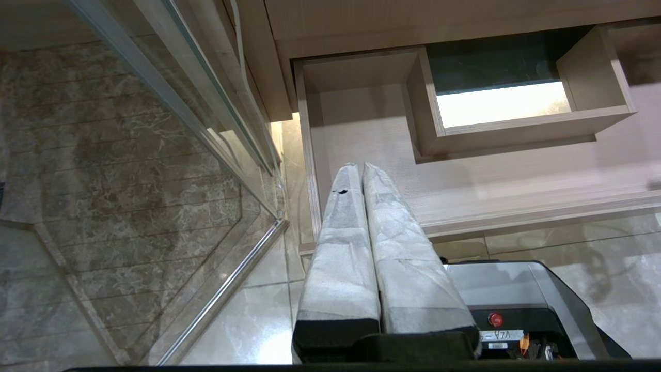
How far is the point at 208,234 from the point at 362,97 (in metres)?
0.54

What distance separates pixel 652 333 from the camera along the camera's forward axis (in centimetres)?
93.3

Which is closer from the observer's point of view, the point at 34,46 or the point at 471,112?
the point at 471,112

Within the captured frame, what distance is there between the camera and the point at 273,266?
2.966 ft

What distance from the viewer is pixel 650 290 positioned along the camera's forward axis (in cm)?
96.8

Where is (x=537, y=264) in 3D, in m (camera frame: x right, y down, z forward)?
(0.456, 0.159, 0.709)

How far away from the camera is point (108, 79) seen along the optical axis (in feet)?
3.35

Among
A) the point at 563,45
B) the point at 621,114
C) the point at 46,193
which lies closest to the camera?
the point at 621,114

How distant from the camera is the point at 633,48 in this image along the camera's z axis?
821 mm

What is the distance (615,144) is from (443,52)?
48.0 centimetres

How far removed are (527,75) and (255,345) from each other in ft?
3.21

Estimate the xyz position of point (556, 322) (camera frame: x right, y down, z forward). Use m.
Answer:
(0.486, 0.277, 0.692)

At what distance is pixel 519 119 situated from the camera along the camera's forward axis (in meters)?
0.66

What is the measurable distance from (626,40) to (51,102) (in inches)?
61.18

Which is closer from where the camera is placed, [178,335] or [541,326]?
[541,326]

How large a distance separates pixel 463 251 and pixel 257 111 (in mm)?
692

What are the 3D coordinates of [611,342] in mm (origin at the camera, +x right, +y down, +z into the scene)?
(606, 322, 696)

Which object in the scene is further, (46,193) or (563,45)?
(46,193)

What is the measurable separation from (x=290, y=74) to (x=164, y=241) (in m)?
0.56

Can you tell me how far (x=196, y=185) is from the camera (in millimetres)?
939

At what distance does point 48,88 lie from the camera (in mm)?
1015

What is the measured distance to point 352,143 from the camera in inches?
29.89

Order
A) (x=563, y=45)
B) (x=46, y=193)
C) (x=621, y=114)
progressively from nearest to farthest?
(x=621, y=114)
(x=563, y=45)
(x=46, y=193)
